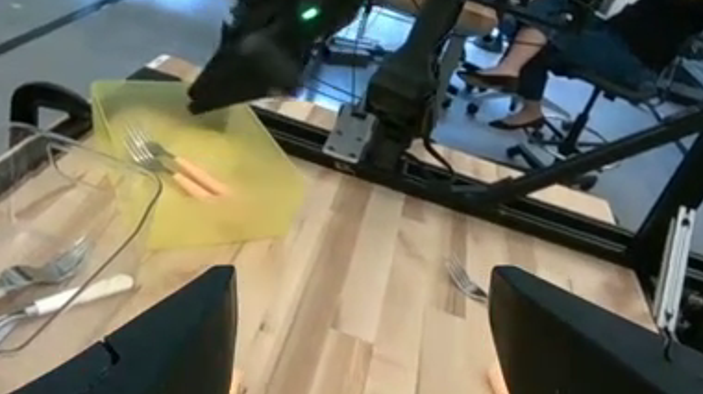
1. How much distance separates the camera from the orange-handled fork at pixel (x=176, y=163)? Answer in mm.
710
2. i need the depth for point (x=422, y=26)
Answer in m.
0.721
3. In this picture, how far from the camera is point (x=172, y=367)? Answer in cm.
6.9
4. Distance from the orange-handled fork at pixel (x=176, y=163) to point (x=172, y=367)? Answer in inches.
26.4
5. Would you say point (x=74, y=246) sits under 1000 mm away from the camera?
Yes
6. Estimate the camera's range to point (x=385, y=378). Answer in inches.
20.9
